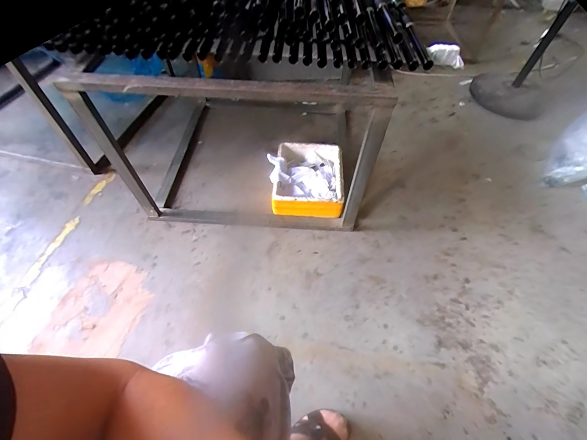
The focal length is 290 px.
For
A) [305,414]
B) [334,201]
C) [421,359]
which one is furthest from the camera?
[334,201]

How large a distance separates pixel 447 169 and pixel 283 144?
0.66 metres

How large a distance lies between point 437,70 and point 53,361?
69.58 inches

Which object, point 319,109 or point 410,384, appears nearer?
point 410,384

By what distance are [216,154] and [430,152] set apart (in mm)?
889

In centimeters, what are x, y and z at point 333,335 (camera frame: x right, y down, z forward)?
(10.8, 30.9, 77.7)

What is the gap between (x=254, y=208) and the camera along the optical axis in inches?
39.98

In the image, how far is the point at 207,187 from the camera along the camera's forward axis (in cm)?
104.9

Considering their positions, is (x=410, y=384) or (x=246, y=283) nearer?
(x=410, y=384)

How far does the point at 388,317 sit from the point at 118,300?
0.77 meters

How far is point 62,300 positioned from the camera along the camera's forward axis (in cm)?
81.6

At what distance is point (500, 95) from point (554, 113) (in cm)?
32.7

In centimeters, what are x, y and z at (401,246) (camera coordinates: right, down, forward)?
(35.2, 8.6, 94.3)

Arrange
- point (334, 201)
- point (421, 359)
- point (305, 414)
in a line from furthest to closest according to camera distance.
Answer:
1. point (334, 201)
2. point (421, 359)
3. point (305, 414)

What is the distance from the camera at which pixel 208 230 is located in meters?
0.95

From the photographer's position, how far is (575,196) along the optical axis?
3.444 feet

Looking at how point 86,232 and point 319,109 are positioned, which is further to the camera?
point 319,109

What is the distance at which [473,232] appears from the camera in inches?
38.15

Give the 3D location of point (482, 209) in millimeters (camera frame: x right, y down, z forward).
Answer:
(673, -39, 1030)

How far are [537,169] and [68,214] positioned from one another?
1.75 m

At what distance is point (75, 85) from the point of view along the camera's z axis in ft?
1.91

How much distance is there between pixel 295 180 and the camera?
3.271ft

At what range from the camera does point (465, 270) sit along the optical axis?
892 millimetres
